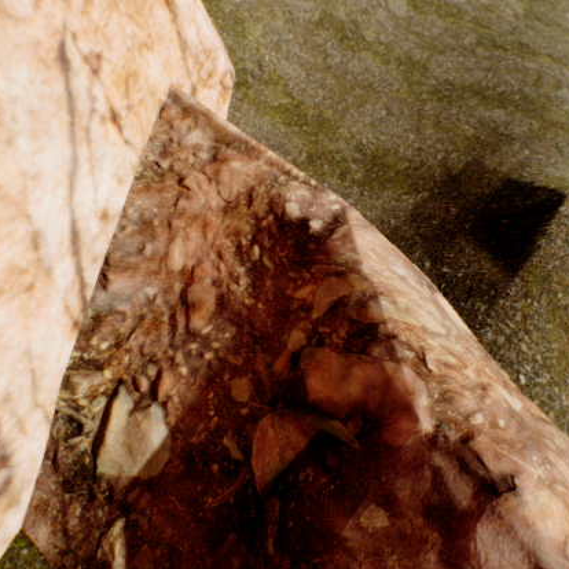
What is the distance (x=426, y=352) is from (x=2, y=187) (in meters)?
4.04

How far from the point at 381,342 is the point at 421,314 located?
0.81 m

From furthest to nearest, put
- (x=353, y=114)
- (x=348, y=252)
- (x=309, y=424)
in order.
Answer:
1. (x=353, y=114)
2. (x=348, y=252)
3. (x=309, y=424)

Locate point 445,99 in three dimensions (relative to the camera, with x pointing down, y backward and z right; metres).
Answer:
(-4.15, -9.40, 3.63)

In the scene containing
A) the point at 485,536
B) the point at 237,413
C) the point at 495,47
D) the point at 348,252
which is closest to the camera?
the point at 485,536

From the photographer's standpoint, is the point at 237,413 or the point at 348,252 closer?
the point at 237,413

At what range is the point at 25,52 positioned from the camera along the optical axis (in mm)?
4118

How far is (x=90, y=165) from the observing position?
5138 millimetres

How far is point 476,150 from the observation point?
7898mm

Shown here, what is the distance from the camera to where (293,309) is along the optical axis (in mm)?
5049

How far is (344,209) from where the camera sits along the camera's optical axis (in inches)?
225

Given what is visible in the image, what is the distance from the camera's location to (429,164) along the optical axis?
7825 mm

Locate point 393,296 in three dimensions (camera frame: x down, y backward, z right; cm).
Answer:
(12, -447, 114)

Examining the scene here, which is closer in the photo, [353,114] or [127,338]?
[127,338]

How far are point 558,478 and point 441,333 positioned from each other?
156 cm

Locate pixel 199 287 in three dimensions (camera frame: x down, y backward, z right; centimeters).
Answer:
(3, -538, -99)

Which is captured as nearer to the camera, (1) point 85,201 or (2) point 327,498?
(2) point 327,498

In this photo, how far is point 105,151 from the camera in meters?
5.38

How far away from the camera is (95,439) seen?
476cm

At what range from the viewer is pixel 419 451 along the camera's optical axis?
3216 millimetres

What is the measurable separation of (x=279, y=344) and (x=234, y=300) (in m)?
0.79

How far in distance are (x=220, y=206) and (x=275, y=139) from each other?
10.3ft

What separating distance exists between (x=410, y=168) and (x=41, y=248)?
19.7 ft
